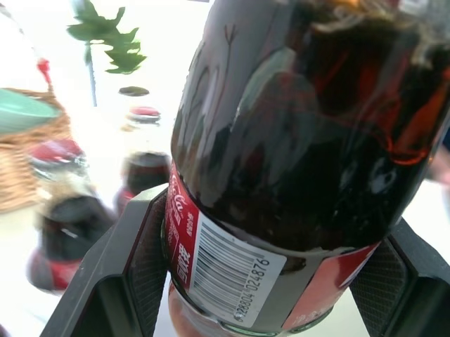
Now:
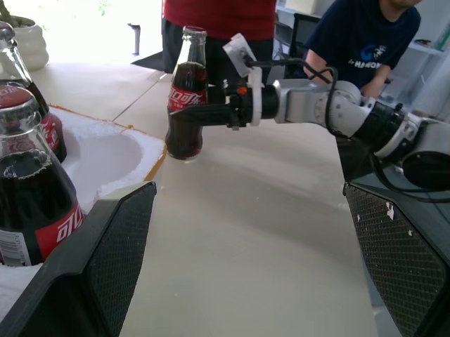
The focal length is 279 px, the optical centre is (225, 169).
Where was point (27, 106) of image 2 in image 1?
moved
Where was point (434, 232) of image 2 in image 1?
on the gripper
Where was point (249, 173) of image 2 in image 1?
hidden
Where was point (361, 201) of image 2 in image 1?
on the gripper
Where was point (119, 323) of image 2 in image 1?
on the gripper
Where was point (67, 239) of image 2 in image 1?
on the gripper
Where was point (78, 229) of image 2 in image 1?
on the gripper
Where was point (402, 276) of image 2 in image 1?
on the gripper
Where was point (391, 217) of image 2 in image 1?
on the gripper
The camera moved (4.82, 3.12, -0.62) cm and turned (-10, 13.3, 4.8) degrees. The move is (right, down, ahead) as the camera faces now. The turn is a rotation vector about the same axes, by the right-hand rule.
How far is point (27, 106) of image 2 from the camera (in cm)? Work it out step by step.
Match in image 1: it moved, so can't triangulate
Depth ≈ 12.9 cm
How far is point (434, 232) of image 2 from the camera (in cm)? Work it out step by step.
Match in image 1: it moves with the camera, so can't triangulate
Depth ≈ 6.5 cm
